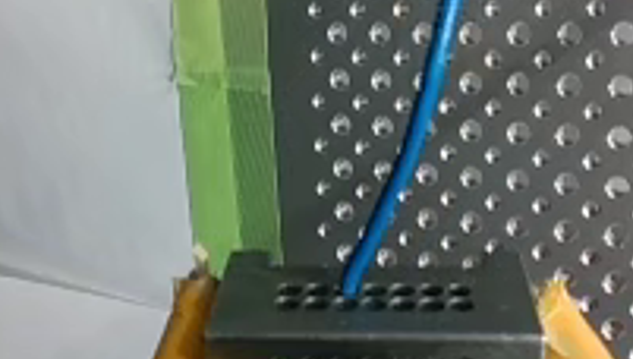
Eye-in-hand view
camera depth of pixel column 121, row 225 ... 49.2cm
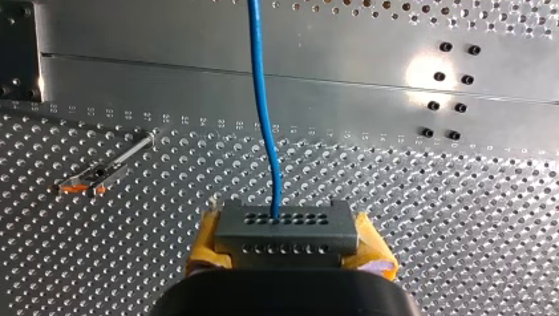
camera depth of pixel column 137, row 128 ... 44.0cm
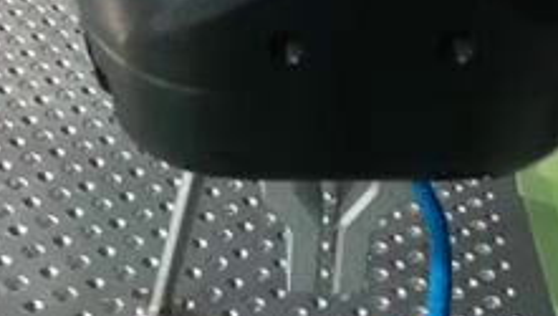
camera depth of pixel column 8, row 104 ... 40.8cm
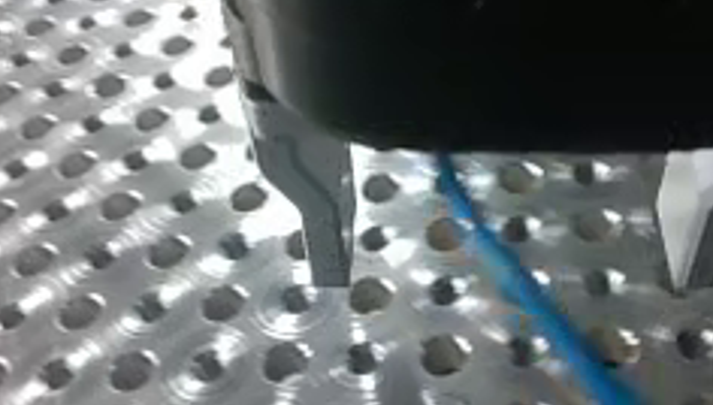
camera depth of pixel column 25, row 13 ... 26.7cm
